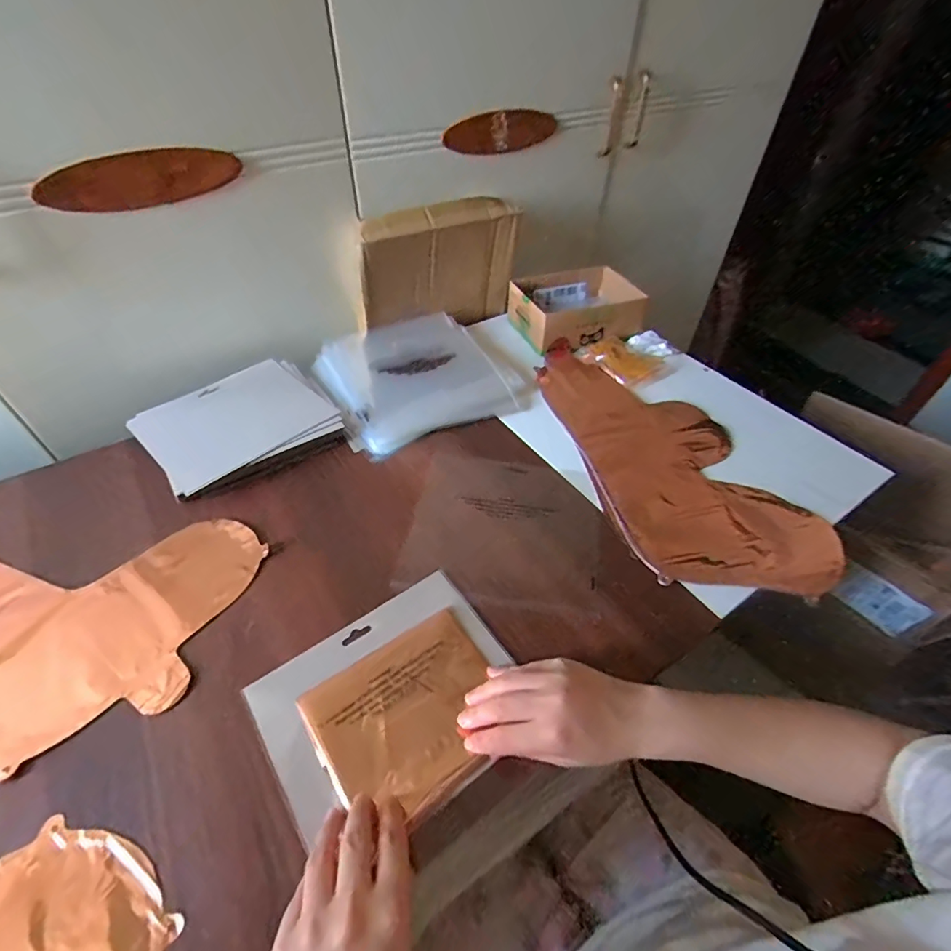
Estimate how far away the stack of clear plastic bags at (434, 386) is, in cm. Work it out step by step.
Edges: (349, 435), (519, 374)
Physical size ≈ 25.6 cm
Size in pixels = √((519 - 349)² + (435 - 374)²) = 181 px
Focal length ≈ 480 px
Distance from the camera = focal length · physical size / size in pixels = 480 · 25.6 / 181 = 67.9 cm
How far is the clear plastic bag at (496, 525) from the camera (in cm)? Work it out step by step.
Edges: (409, 527), (600, 557)
Physical size ≈ 21.0 cm
Size in pixels = √((600 - 409)² + (557 - 527)²) = 193 px
Distance from the camera = focal length · physical size / size in pixels = 480 · 21.0 / 193 = 52.2 cm
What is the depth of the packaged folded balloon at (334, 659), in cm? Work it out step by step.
Edges: (275, 770), (463, 596)
Physical size ≈ 21.1 cm
Size in pixels = √((463 - 275)² + (770 - 596)²) = 256 px
Distance from the camera = focal length · physical size / size in pixels = 480 · 21.1 / 256 = 39.6 cm
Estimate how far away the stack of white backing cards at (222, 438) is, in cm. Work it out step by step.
Edges: (153, 459), (321, 390)
Physical size ≈ 22.8 cm
Size in pixels = √((321 - 153)² + (459 - 390)²) = 182 px
Distance from the camera = focal length · physical size / size in pixels = 480 · 22.8 / 182 = 60.1 cm
